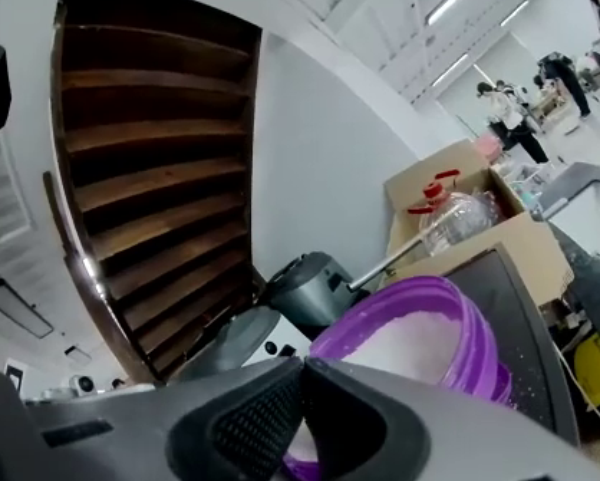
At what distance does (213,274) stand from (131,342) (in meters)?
0.81

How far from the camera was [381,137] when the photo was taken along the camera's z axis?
1.22 m

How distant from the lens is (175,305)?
1.48 meters

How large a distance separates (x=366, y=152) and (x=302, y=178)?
0.48 meters

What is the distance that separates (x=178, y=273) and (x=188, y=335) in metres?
0.64

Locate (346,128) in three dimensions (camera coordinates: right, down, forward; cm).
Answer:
(29.2, -71.3, 128.2)

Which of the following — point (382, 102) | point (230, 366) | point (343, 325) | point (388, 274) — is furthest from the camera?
point (382, 102)

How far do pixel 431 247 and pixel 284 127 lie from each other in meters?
1.25

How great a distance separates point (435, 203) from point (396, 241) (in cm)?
36.5

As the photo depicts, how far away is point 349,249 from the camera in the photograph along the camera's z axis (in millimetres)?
1569

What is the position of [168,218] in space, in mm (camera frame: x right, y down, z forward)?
(-844, -145, 1276)

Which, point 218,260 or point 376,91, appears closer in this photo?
point 376,91

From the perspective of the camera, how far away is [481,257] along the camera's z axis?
36.6 centimetres

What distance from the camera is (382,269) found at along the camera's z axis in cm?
75.5

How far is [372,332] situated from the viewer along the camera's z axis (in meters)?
0.20

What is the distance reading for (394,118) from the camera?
4.165 feet

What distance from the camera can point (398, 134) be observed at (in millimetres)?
1165

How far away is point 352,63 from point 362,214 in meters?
1.32

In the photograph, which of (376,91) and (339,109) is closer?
(339,109)

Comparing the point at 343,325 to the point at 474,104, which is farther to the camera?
the point at 474,104

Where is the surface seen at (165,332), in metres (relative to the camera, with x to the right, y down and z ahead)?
(-1.060, 0.712, 1.467)

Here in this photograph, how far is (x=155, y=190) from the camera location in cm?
109.4

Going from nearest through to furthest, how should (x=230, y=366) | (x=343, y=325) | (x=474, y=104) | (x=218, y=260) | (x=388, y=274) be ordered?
(x=343, y=325), (x=230, y=366), (x=388, y=274), (x=218, y=260), (x=474, y=104)
